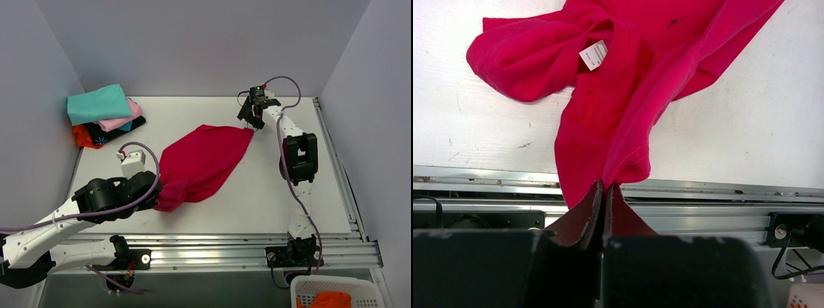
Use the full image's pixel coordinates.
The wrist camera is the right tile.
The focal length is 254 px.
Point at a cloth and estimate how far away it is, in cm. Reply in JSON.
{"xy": [624, 77], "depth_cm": 31.5}
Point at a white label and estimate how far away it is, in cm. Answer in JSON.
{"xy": [594, 55], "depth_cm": 30.6}
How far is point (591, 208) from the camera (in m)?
0.099
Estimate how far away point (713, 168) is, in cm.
42.1
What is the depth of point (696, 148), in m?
0.407
